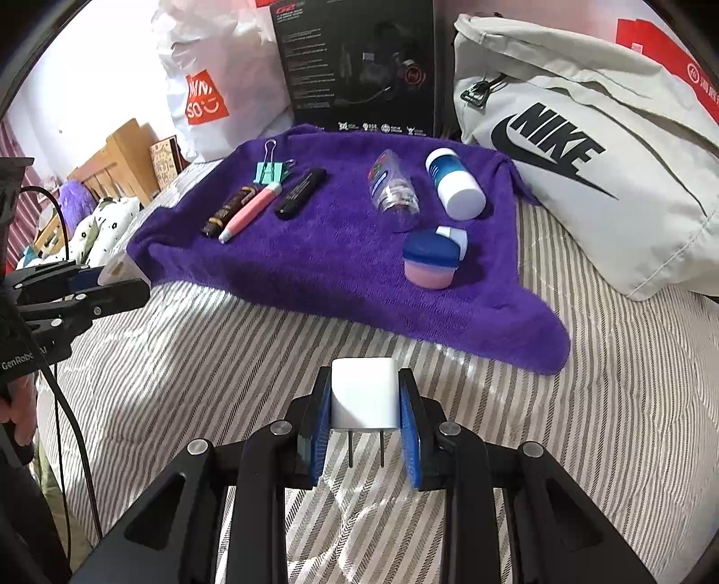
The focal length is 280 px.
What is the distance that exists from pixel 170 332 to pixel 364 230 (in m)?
0.191

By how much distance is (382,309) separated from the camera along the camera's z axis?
0.154m

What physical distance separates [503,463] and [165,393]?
221 millimetres

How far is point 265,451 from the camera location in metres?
0.064

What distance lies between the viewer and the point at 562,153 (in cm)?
16.2

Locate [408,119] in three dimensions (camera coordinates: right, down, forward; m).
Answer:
(0.055, -0.240, 0.295)

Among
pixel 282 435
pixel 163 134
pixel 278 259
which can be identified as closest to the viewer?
pixel 282 435

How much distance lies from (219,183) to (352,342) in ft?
0.867

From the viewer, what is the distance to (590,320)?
0.533 feet

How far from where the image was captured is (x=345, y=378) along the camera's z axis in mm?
100

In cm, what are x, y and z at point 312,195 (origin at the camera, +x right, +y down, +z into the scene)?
(-5.4, -11.1, 26.0)

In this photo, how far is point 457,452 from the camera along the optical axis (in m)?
0.066

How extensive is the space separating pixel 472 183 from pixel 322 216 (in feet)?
0.437

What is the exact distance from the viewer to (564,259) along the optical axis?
19.5cm

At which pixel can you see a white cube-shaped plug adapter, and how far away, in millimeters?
(364, 393), 95 millimeters

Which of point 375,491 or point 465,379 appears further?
point 465,379

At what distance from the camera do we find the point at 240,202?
26.3cm

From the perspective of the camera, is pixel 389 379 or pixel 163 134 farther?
pixel 163 134
